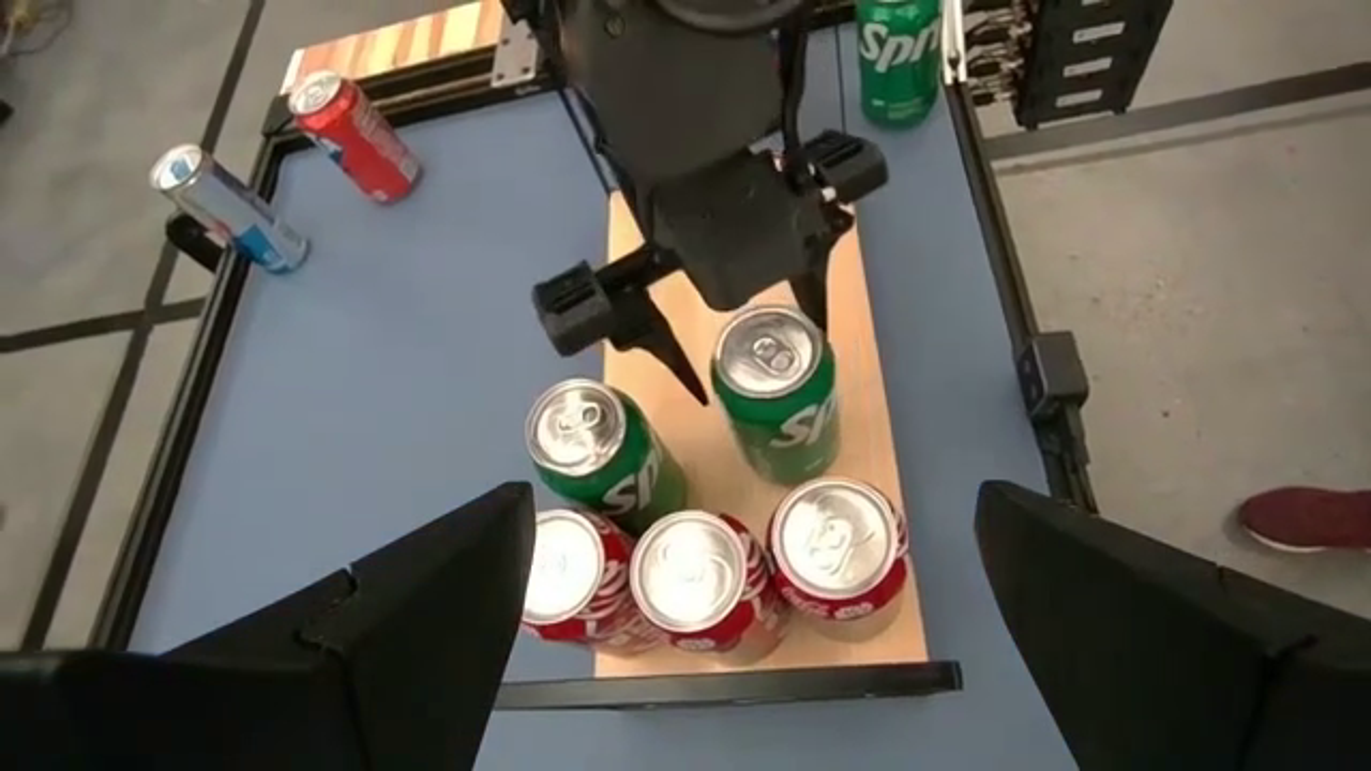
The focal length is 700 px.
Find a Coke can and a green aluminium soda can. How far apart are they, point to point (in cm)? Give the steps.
Coke can: pixel (339, 121), depth ≈ 64.2 cm
Green aluminium soda can: pixel (607, 463), depth ≈ 34.0 cm
Offset across the image ≈ 40.8 cm
Depth offset = 64.2 − 34.0 = 30.2 cm
Total distance = √(offset across the image² + depth offset²) = √(40.8² + 30.2²) = 50.8 cm
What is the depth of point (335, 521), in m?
0.566
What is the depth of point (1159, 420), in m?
1.263
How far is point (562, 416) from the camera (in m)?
0.354
